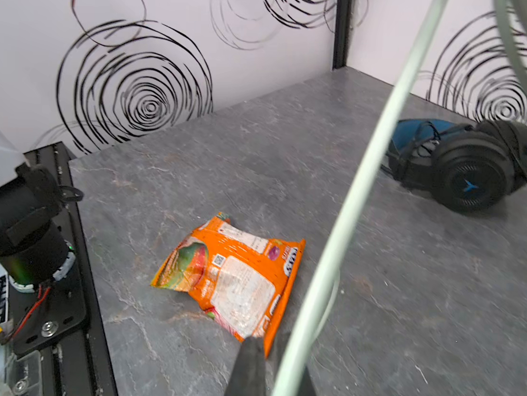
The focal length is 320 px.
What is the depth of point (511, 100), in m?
0.614
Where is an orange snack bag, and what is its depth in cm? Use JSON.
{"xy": [234, 269], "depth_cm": 34.2}
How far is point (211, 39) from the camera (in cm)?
71.2
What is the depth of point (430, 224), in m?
0.438
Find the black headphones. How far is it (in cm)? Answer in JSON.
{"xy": [472, 164], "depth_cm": 40.5}
